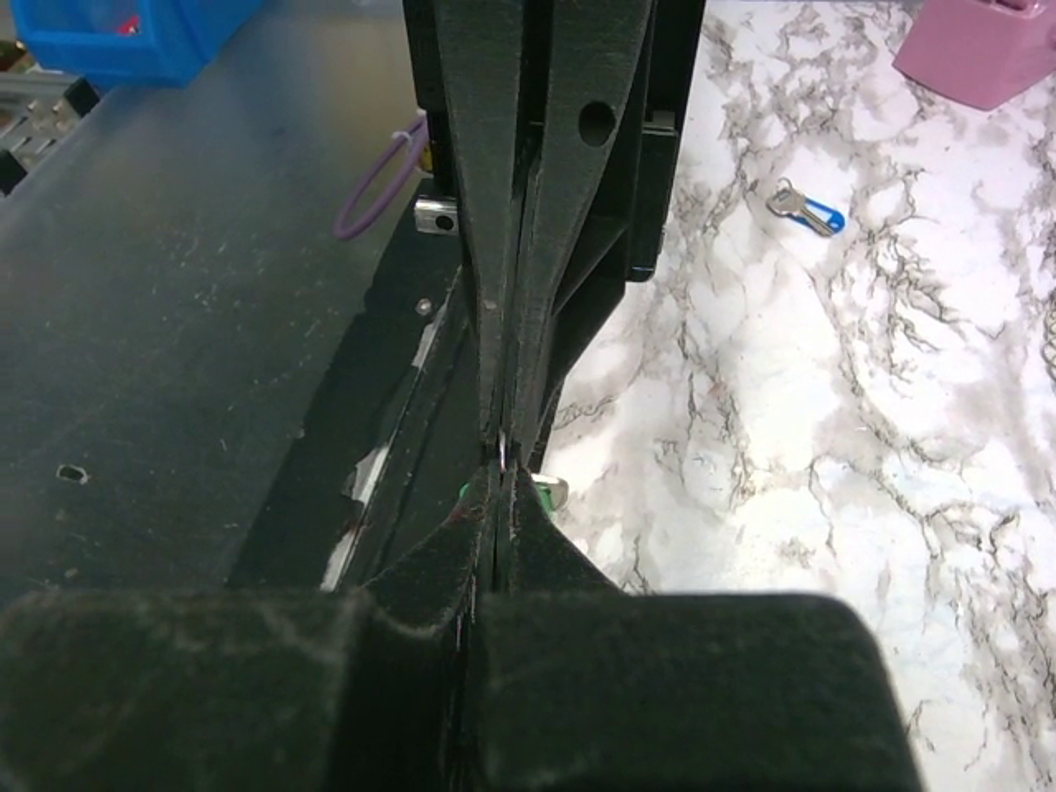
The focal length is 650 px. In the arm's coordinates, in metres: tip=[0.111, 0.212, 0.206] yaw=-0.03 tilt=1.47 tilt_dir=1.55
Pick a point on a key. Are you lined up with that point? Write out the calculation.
Key: at (786, 202)
Going straight down, the gripper lands at: (556, 670)
Error right in the picture ≈ 0.176 m
Error up in the picture ≈ 0.313 m
Picture right, in the arm's axes = (cos(yaw), sin(yaw)) = (cos(-0.03), sin(-0.03)) = (1.000, -0.030)
Picture up, in the arm's axes = (-sin(yaw), cos(yaw)) = (0.030, 1.000)
Move = error right × picture right + error up × picture up = 0.176 × (1.000, -0.030) + 0.313 × (0.030, 1.000) = (0.185, 0.308) m
Target = tip + move = (0.111, 0.212) + (0.185, 0.308) = (0.296, 0.520) m
Distance to move = √(0.185² + 0.308²) = 0.359 m
Lined up (within 0.02 m)? 0.359 ≥ 0.02, so no
